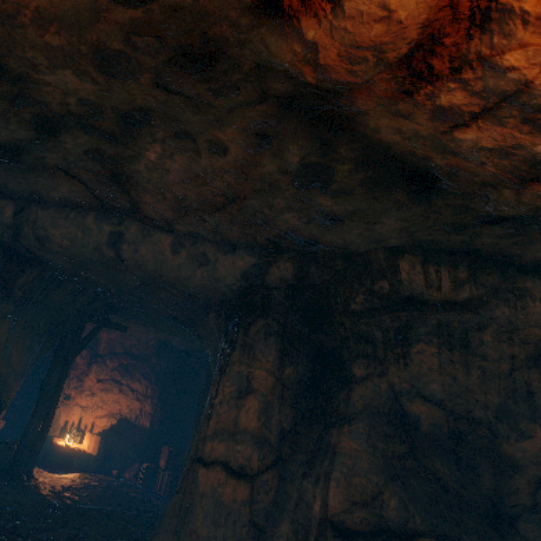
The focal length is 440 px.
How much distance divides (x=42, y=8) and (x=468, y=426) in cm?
823

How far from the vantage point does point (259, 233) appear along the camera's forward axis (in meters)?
7.43

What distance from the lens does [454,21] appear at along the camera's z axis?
9.98 feet

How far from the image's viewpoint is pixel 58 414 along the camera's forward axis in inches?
641

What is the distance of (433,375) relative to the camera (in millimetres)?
7742

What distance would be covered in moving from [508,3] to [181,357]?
15.9m

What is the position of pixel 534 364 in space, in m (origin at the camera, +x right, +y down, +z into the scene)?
(3.96, 1.35, 7.51)

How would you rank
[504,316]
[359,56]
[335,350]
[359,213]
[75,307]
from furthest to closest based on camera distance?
[75,307] → [335,350] → [504,316] → [359,213] → [359,56]

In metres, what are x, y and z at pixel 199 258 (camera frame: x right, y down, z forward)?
(-1.35, -0.27, 8.18)

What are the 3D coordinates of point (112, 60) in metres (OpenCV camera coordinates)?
(-1.48, -1.97, 3.78)

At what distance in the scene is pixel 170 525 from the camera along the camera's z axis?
24.0 ft

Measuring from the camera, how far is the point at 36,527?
769cm

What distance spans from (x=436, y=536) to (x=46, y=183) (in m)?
7.96

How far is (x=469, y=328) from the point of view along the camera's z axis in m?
7.29

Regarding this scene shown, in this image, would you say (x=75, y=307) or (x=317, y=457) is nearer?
(x=317, y=457)

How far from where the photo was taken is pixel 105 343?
16.4 metres

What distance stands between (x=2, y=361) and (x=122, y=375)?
7.05 metres

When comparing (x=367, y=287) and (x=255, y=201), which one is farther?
(x=367, y=287)

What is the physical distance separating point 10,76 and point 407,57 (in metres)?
3.97

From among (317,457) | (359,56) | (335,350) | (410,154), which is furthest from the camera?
(335,350)

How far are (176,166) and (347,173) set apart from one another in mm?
2365

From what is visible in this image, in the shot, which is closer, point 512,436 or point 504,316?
point 504,316

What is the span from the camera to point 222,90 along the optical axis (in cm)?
418
